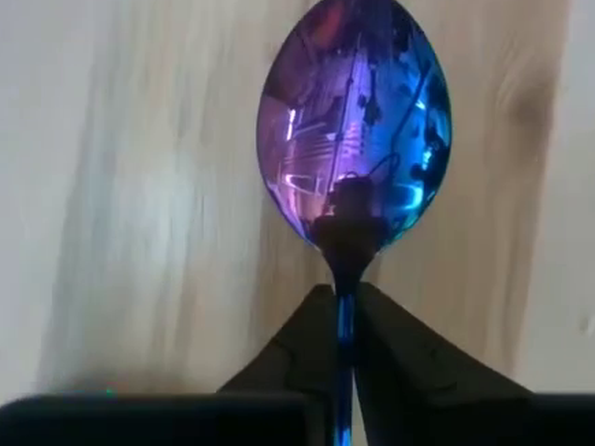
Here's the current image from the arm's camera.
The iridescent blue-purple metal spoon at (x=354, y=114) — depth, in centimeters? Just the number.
9.5
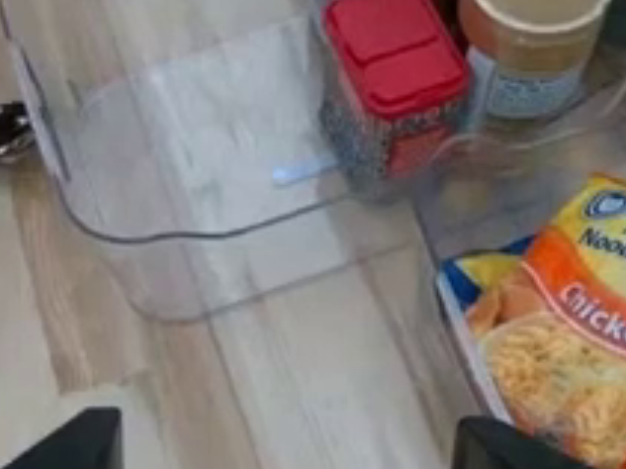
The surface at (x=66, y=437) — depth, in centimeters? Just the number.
9.4
